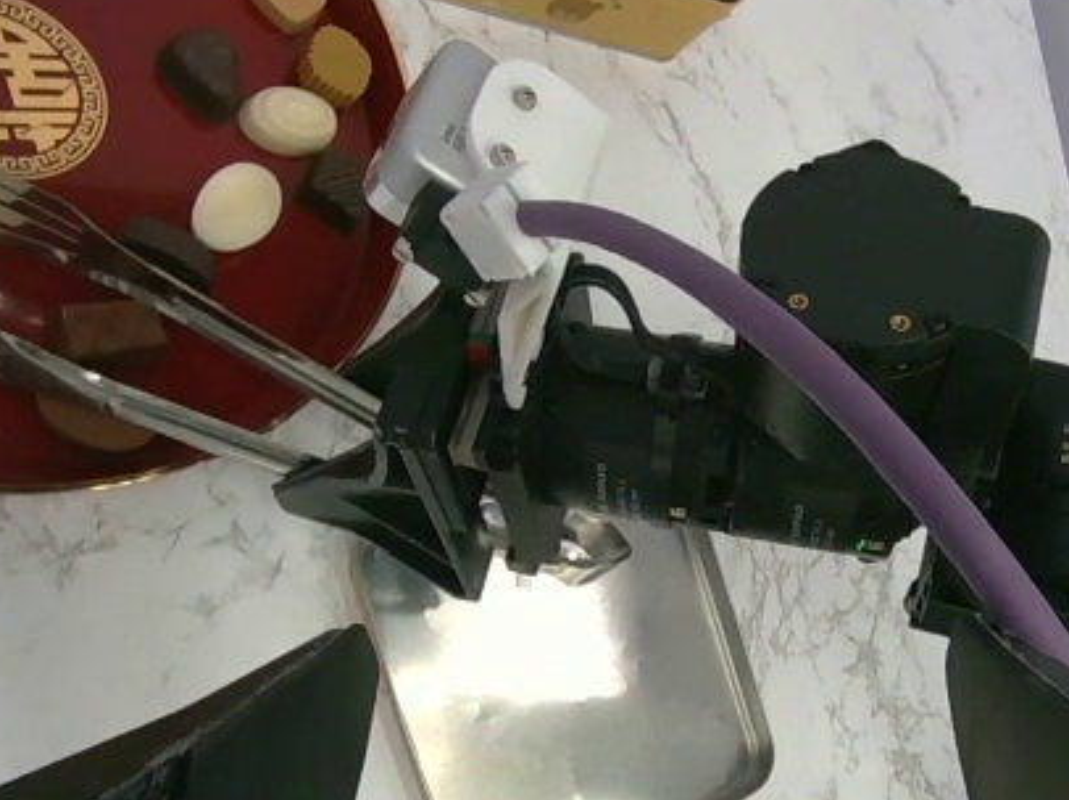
Getting the grey square tray at column 583, row 725 to the chocolate at column 196, row 61 means moving it which way on screen, right or left?
=> left
To be placed on the chocolate at column 196, row 61, does the grey square tray at column 583, row 725 have to go down or up in the frame?
=> up
With the gripper camera view in mind, would the chocolate at column 196, row 61 be wider than 6 centimetres? Answer yes or no.
=> no
